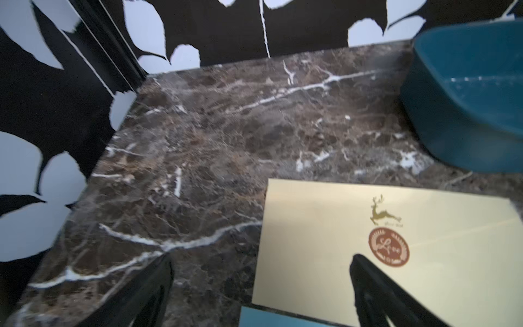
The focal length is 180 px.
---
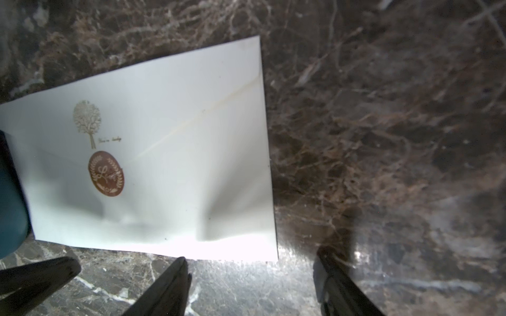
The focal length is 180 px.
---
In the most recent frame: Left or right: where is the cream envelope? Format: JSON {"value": "left"}
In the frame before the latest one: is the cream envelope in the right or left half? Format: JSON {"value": "right"}
